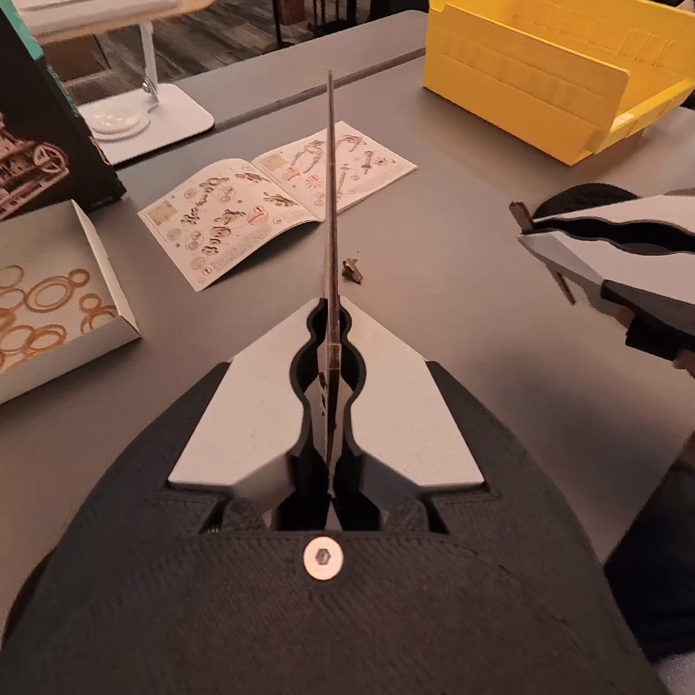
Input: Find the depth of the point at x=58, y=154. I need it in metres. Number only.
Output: 0.287
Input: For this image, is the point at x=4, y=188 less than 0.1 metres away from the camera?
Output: no
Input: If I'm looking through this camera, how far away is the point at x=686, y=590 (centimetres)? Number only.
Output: 31.5
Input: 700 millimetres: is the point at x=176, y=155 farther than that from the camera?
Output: no
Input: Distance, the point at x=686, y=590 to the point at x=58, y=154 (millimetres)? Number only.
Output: 692
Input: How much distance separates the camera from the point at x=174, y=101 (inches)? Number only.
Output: 17.8
